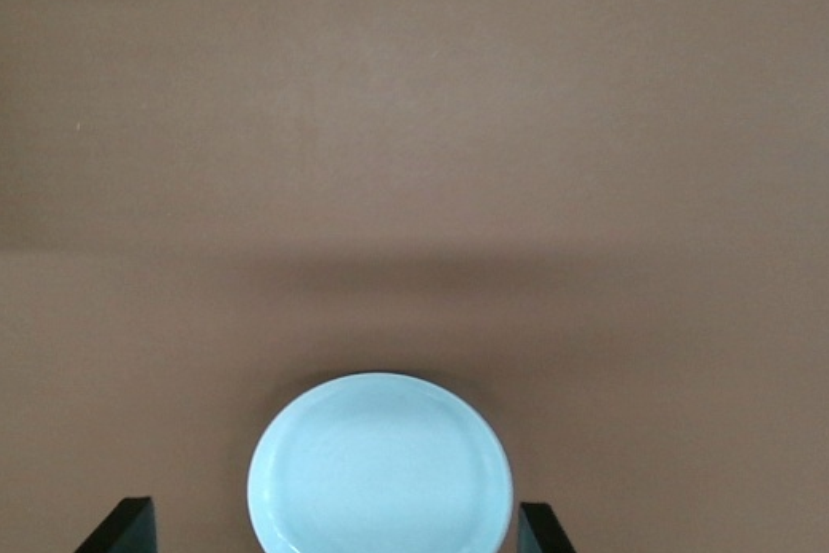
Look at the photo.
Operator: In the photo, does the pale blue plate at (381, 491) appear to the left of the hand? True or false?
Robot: false
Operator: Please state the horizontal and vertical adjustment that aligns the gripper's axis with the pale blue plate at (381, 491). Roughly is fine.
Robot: It's 1 cm right and 12 cm down.
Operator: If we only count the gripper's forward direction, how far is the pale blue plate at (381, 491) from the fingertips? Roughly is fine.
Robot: Around 27 cm to go.
